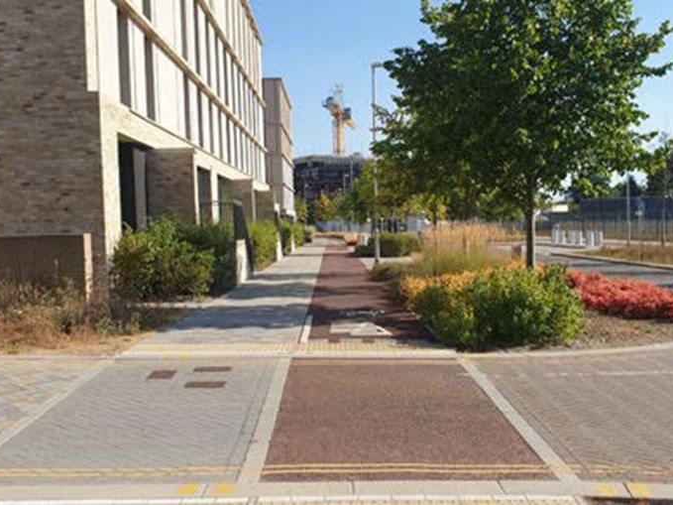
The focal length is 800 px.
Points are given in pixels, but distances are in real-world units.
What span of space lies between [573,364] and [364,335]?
3260mm

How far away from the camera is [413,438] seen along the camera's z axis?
6164mm

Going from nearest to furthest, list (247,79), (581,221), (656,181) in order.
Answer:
(247,79), (581,221), (656,181)

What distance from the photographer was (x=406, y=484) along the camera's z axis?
507cm

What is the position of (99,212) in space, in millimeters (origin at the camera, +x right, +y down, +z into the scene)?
(-4759, -796, 15945)

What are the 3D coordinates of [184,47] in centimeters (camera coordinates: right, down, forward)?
(-539, -729, 2825)

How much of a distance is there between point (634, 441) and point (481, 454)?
129 centimetres

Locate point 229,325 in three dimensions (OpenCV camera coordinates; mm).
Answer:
(-1722, 1180, 12793)

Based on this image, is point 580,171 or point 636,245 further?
point 636,245

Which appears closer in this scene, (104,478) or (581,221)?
(104,478)

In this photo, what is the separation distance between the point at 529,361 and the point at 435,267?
304 inches

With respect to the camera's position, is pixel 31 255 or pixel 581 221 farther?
pixel 581 221

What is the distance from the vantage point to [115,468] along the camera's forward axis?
547 centimetres

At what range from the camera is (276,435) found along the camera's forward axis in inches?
247

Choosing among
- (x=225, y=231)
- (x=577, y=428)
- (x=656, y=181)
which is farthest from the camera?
(x=656, y=181)

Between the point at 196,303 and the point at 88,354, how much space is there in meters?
6.36

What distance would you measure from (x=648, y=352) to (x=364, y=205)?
35428 mm

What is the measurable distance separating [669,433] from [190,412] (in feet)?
13.1

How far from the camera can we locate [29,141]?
635 inches

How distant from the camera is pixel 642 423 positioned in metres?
6.64

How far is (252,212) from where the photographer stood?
37924 millimetres

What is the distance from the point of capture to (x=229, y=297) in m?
17.7

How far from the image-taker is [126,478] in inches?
207
